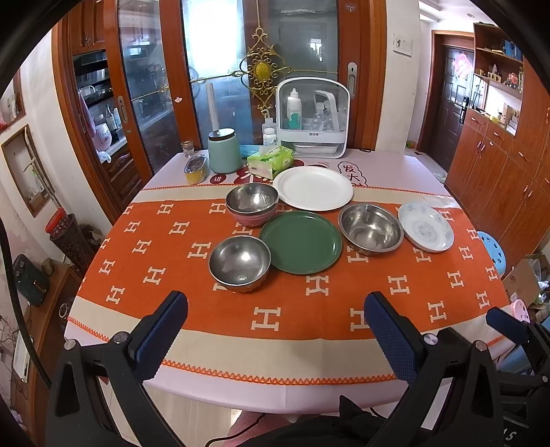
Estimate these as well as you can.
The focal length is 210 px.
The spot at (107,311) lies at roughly 33.7cm from the camera.
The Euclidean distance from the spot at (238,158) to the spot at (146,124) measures 61.3cm.
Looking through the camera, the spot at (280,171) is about 64.9cm away.
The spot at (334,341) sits 30.5cm from the camera.
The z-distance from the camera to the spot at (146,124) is 82.4cm.
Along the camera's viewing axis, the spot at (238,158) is 68.3cm out.
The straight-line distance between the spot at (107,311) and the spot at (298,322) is 41.1cm.
